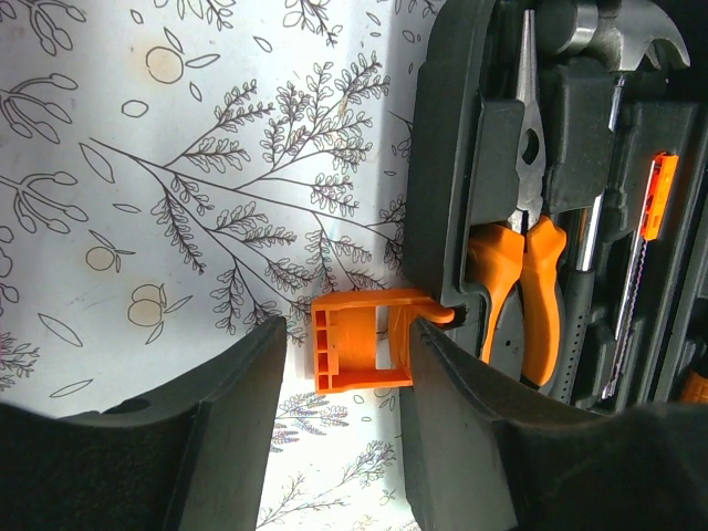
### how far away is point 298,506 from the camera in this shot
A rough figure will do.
181 millimetres

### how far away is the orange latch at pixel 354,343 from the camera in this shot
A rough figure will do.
157 millimetres

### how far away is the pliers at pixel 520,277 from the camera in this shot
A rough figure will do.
173 millimetres

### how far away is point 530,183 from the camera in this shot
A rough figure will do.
155 millimetres

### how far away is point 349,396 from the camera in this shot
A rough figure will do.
176 millimetres

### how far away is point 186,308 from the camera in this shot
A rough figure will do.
133 millimetres

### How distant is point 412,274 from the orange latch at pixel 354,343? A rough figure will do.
33 millimetres

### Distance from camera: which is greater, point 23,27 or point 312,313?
point 312,313

